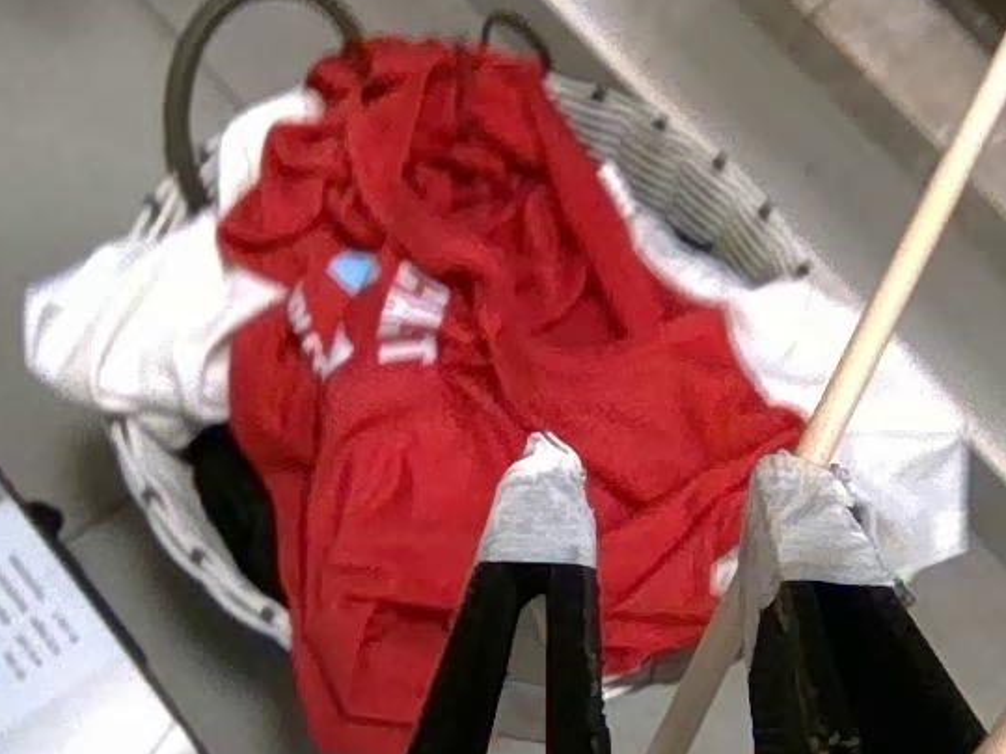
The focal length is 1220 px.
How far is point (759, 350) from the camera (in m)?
0.617
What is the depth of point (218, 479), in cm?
62.7
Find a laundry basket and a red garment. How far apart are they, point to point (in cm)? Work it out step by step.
Laundry basket: at (680, 174), depth ~ 69.2 cm
Red garment: at (481, 326), depth ~ 54.7 cm
Offset in the image plane ~ 15.2 cm
Depth offset = 69.2 - 54.7 = 14.5 cm
Straight-line distance = sqrt(offset in the image plane**2 + depth offset**2) = sqrt(15.2**2 + 14.5**2) = 21.0 cm
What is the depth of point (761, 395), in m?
0.584
